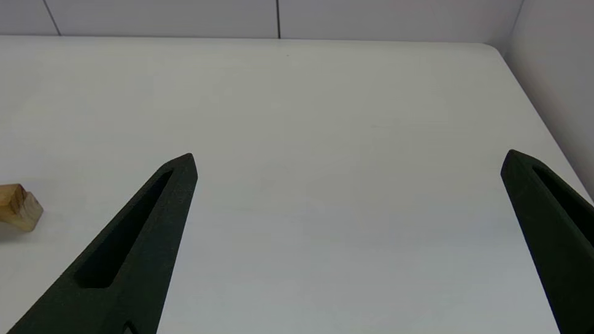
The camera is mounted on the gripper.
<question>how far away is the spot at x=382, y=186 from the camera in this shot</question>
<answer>16.8in.</answer>
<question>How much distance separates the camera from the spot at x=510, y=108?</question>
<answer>21.0in.</answer>
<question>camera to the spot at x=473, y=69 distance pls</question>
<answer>24.2in.</answer>
